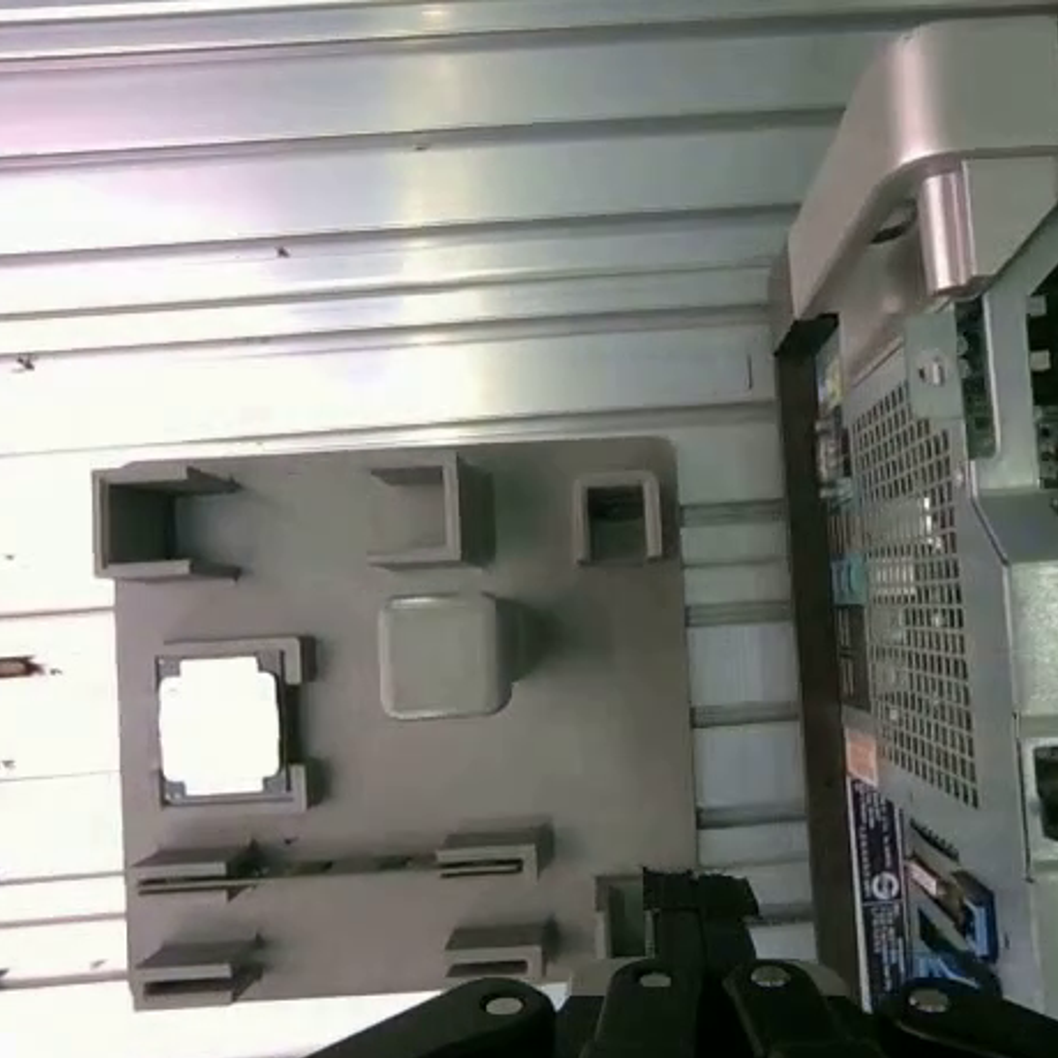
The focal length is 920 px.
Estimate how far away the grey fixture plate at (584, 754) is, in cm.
35.1
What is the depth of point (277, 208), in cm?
36.3
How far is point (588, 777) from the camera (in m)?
0.352
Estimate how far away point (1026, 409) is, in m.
0.211
